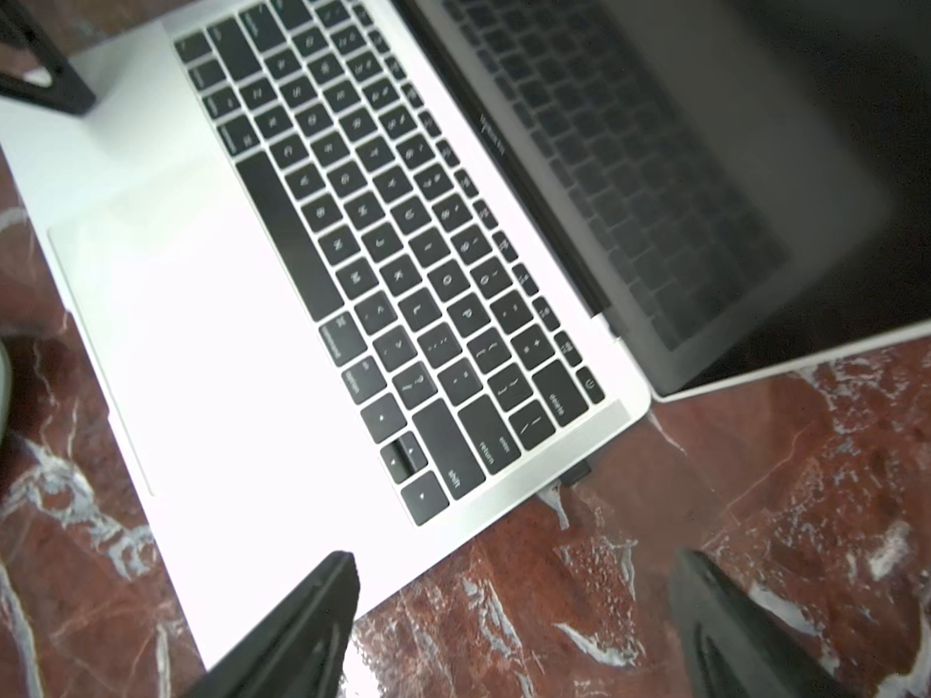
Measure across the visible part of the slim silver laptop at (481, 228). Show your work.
Physical size ≈ 28.6 cm
Endpoints: (98, 378), (809, 100)
Size in pixels = √((809 - 98)² + (378 - 100)²) = 763 px
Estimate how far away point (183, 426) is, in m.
0.176
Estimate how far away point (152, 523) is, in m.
0.167
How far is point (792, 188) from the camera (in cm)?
11.4
